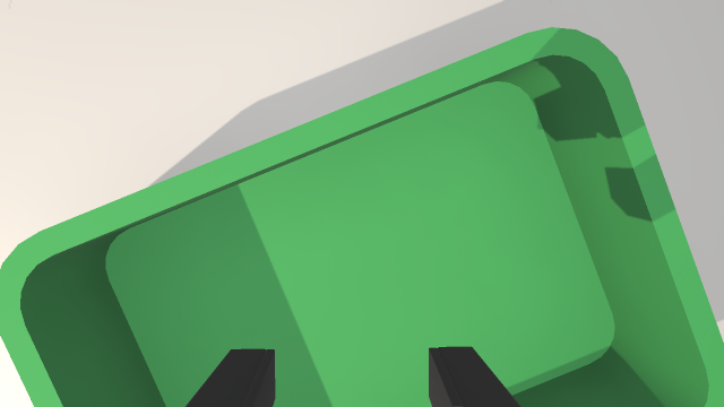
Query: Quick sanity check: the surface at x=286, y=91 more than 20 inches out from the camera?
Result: no
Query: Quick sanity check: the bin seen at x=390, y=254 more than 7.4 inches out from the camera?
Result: yes
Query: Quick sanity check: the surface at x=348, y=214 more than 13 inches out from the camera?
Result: no
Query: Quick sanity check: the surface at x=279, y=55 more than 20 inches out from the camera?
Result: no
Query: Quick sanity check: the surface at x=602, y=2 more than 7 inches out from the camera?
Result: yes
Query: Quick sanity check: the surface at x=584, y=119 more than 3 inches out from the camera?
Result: yes
